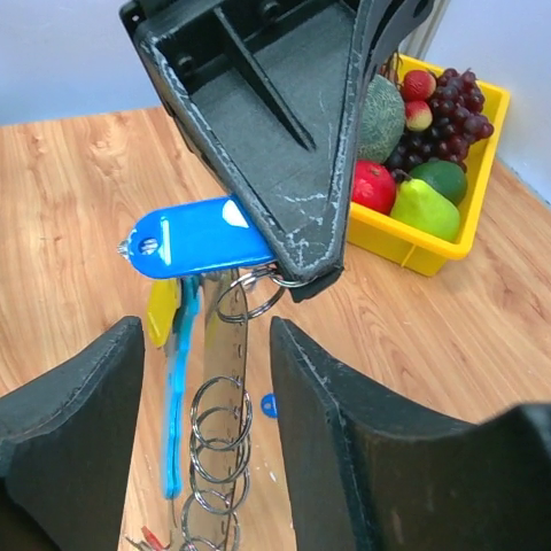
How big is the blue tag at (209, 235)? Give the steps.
Real span ≈ 3.8 cm
Endpoints: (125, 248), (256, 228)
Span in pixels = √((256 − 125)² + (248 − 228)²) = 133 px
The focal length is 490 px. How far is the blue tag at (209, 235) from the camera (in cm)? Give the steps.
Distance from the camera = focal length × real span ÷ span in pixels = 490 × 3.8 ÷ 133 = 14.0 cm
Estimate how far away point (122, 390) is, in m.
0.115
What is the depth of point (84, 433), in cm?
8.4
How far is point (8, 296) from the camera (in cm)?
48.5
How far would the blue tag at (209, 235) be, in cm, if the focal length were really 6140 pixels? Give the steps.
Distance from the camera = focal length × real span ÷ span in pixels = 6140 × 3.8 ÷ 133 = 175.4 cm
